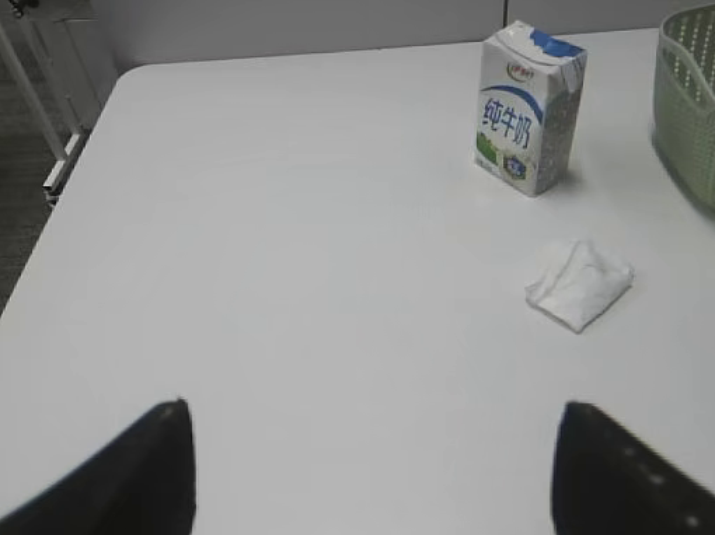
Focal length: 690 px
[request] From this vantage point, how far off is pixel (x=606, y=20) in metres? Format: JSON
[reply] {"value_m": 0.656}
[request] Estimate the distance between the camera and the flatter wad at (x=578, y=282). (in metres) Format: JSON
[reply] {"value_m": 0.428}
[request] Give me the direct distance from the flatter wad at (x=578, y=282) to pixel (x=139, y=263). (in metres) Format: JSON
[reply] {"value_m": 0.296}
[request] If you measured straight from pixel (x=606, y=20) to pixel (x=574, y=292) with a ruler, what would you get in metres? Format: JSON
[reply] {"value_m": 0.355}
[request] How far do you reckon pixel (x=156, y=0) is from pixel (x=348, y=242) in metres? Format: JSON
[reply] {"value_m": 0.323}
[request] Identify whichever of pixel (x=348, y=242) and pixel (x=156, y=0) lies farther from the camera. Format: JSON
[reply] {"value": "pixel (x=156, y=0)"}
